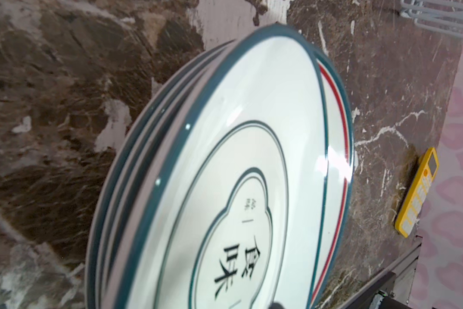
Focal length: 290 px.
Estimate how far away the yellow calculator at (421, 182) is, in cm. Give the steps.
True size ~ 14.4 cm
Edges: (401, 232), (435, 150)
Size in pixels = sqrt((435 - 401)**2 + (232 - 150)**2) = 89 px
Distance = focal length * true size / size in pixels = 290 * 14.4 / 89 = 46.9 cm
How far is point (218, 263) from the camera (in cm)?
12.7
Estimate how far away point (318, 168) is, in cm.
20.6
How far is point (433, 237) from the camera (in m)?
0.654
